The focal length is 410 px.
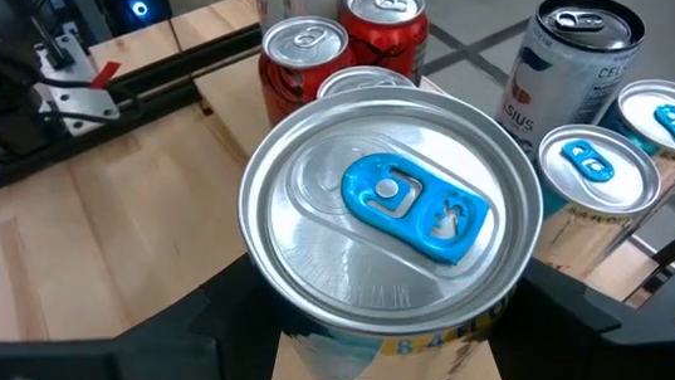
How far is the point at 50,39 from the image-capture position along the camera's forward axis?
0.49 meters

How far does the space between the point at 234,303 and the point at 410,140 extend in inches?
1.69

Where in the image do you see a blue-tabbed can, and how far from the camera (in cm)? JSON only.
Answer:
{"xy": [391, 215], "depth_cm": 6.7}

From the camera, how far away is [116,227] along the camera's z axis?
38.0cm

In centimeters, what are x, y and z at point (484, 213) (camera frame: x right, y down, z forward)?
(2.4, 0.4, 6.6)

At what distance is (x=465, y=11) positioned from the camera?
209.2 cm

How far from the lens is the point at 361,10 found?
0.916ft

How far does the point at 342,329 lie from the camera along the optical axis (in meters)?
0.06

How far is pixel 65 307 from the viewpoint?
33.5 centimetres

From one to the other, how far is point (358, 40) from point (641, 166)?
0.602ft

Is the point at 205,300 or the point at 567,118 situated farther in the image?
the point at 567,118

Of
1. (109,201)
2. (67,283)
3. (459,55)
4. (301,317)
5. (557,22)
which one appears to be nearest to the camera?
(301,317)

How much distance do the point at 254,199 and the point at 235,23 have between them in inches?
22.51

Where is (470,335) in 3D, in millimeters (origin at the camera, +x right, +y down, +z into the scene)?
(23, 25, 71)

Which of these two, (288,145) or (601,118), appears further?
(601,118)

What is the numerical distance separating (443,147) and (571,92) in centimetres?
17.7

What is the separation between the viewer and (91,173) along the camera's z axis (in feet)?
1.38

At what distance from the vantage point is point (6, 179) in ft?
1.34
